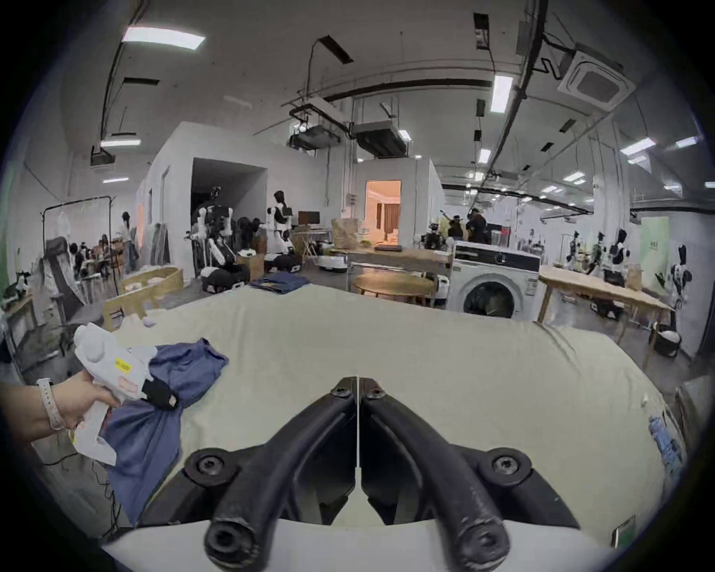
| the spot at (385, 168) distance to camera | 5.79 m |
| depth to the spot at (181, 223) | 2.84 m |
| range the spot at (473, 303) to the spot at (385, 168) | 5.85 m |
| depth of the spot at (473, 303) | 1.25 m |
